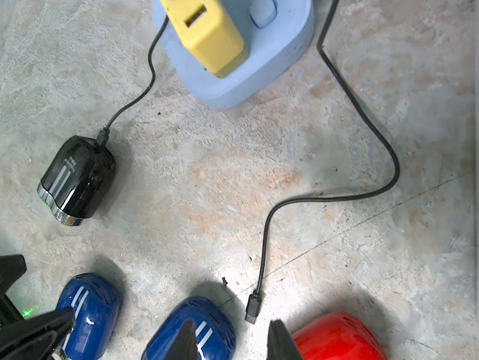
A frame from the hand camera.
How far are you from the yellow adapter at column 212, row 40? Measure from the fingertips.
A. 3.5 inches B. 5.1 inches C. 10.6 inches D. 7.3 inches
B
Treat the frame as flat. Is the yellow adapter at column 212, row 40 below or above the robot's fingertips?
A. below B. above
B
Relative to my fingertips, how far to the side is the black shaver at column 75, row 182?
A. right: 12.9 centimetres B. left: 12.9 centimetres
B
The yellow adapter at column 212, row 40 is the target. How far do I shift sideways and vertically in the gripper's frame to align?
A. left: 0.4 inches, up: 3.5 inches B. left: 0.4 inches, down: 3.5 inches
A
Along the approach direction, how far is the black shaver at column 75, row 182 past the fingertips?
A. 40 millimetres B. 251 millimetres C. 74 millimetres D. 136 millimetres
D
